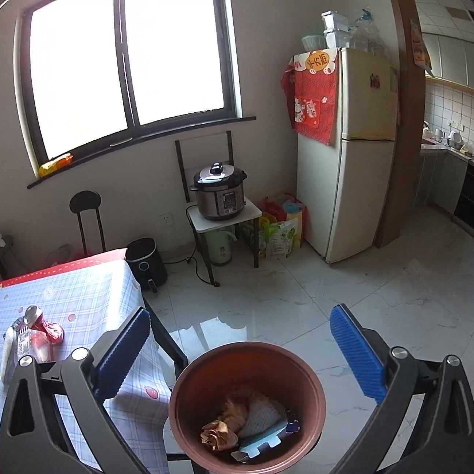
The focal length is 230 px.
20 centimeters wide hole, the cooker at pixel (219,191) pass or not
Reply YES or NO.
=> NO.
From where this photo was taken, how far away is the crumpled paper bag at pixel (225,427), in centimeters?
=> 28.4 centimeters.
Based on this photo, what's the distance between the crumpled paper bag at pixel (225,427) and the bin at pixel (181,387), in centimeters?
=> 10.5 centimeters.
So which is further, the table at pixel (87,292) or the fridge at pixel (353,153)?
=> The fridge.
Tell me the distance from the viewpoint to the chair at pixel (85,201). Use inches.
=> 40.4 inches.
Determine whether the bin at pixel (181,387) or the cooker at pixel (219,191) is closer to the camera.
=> The bin.
